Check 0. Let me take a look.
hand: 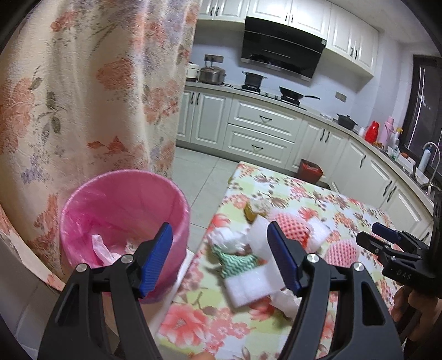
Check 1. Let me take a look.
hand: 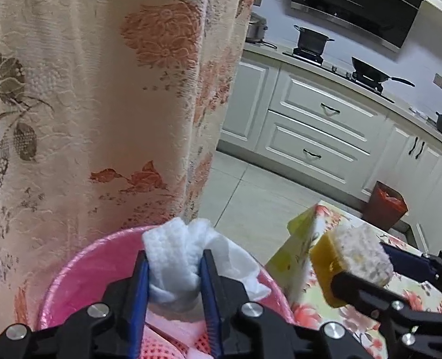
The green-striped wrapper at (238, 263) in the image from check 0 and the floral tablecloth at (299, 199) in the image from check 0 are 33.3 cm apart.
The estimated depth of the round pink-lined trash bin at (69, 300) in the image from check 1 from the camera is 22.0 cm.
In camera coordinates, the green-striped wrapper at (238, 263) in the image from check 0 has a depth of 25.3 cm.
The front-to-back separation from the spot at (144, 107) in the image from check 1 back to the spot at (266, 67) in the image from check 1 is 132.9 cm.
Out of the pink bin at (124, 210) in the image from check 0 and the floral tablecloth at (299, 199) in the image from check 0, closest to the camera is the pink bin.
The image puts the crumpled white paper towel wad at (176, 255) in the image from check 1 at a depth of 11.0 cm.
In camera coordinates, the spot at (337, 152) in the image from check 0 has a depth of 153.6 cm.
